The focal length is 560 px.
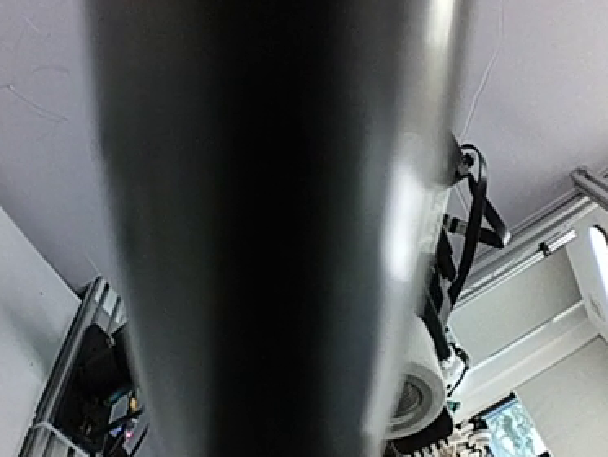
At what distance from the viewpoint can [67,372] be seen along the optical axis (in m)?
0.625

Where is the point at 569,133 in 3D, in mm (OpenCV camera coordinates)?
(410, -146, 782)

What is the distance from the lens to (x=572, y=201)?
821 mm

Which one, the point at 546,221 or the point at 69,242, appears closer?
the point at 69,242

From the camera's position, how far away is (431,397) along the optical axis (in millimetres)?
174

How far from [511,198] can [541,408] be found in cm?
477.4

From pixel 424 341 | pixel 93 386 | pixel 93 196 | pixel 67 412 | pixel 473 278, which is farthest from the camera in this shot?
pixel 473 278

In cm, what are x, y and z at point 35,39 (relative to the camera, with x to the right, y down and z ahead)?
(-35.0, -24.9, 64.0)

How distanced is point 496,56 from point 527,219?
0.269m

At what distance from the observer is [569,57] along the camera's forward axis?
72.9 centimetres

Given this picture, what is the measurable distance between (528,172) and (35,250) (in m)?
0.738

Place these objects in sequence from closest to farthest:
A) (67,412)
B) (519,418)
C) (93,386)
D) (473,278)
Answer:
(67,412) → (93,386) → (473,278) → (519,418)

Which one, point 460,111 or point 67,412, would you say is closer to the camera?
point 67,412

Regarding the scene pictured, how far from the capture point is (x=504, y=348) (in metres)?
5.202

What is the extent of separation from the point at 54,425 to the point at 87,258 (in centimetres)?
29.2

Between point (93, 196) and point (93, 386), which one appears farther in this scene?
point (93, 196)

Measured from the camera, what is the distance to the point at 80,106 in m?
0.687

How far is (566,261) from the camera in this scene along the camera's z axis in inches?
200.09

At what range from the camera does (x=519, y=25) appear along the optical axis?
700 mm

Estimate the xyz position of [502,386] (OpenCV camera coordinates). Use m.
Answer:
(1.969, 1.533, 5.090)

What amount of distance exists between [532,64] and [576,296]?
511.0 centimetres

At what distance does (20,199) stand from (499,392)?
17.048ft

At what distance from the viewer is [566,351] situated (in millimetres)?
5024
